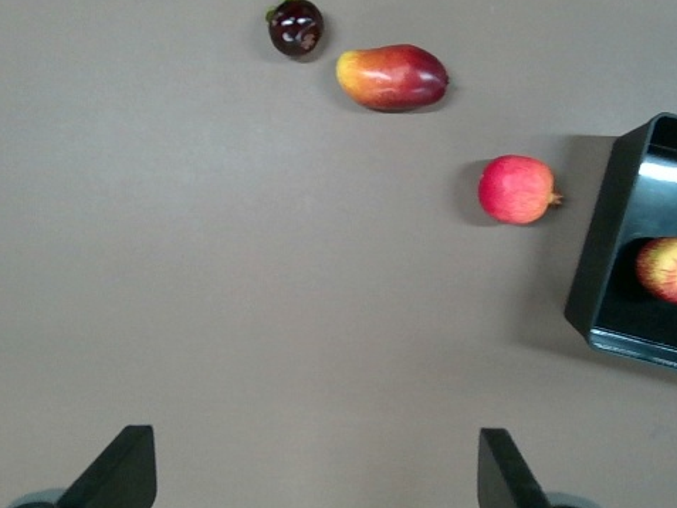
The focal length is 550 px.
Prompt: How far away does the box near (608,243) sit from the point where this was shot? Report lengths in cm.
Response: 55.4 centimeters

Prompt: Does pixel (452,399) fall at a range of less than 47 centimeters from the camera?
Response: no

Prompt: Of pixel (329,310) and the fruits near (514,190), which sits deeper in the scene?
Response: pixel (329,310)

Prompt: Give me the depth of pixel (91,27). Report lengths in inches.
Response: 25.6 inches

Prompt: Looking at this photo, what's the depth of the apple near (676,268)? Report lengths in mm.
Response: 562 millimeters

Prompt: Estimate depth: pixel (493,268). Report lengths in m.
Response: 0.643 meters

